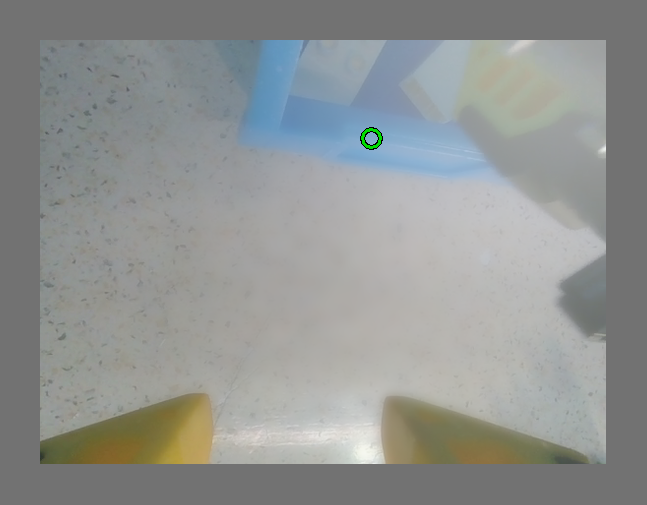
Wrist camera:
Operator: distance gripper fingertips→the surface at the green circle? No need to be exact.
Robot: It's 11 cm.
